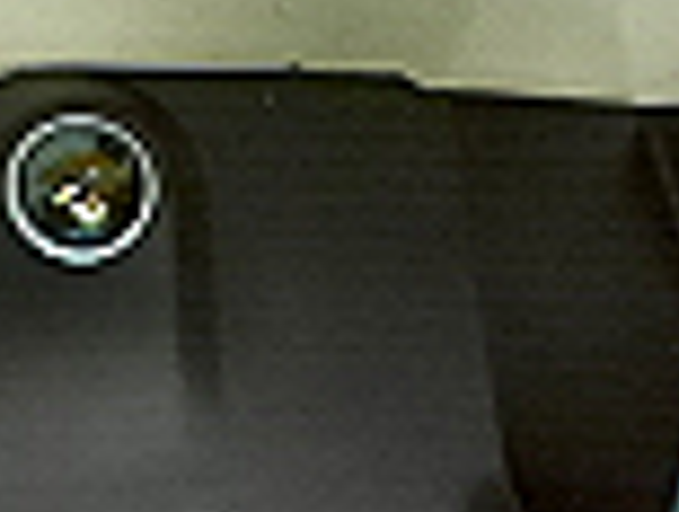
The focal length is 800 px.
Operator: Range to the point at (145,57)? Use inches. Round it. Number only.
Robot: 24
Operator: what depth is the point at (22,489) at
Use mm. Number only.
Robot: 285
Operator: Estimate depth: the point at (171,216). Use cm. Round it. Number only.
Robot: 31
